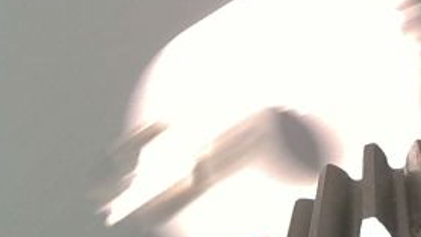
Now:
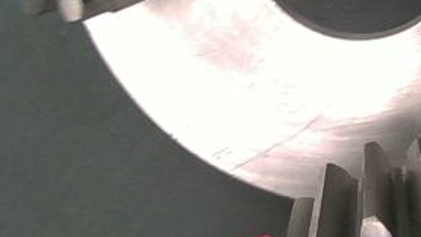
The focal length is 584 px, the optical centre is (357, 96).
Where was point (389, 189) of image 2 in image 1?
on the gripper
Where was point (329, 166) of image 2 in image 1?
on the gripper
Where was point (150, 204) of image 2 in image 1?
out of view
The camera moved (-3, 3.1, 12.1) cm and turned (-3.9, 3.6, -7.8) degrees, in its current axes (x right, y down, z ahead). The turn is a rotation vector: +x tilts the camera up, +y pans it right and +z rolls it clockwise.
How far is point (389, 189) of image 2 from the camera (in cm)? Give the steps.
Match in image 1: it moves with the camera, so can't triangulate
Estimated depth ~ 9.3 cm
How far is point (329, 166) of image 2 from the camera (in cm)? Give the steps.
Match in image 1: it moves with the camera, so can't triangulate
Estimated depth ~ 9.9 cm
